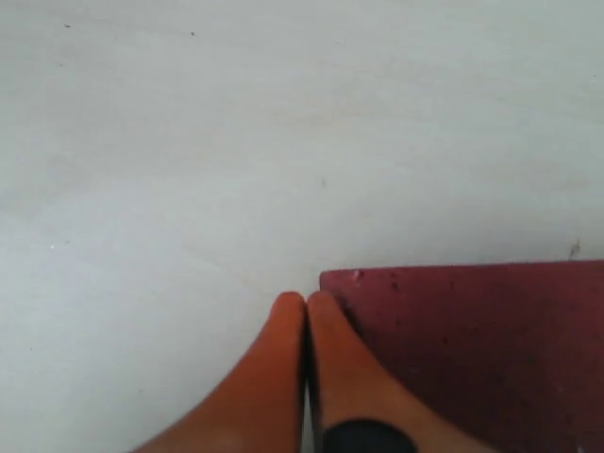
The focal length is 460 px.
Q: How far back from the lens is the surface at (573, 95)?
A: ~180 mm
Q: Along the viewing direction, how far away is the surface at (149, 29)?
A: ~162 mm
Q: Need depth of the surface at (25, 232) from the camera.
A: ~145 mm
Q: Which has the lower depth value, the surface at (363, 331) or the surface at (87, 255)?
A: the surface at (363, 331)
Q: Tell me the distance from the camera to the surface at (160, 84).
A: ~159 mm
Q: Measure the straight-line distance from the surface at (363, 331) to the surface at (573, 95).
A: ~133 mm
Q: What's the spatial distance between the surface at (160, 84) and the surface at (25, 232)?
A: ~64 mm
